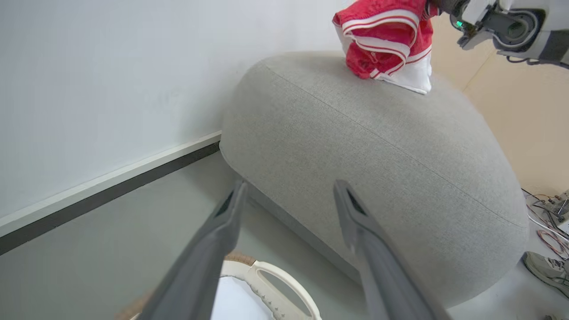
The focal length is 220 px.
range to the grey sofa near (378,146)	32.8 centimetres.
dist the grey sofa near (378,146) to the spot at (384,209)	9.6 centimetres.
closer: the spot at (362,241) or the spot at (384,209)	The spot at (362,241).
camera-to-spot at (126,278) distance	35.8 centimetres.
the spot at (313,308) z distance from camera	27.8 centimetres.
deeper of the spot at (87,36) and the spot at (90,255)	The spot at (90,255).
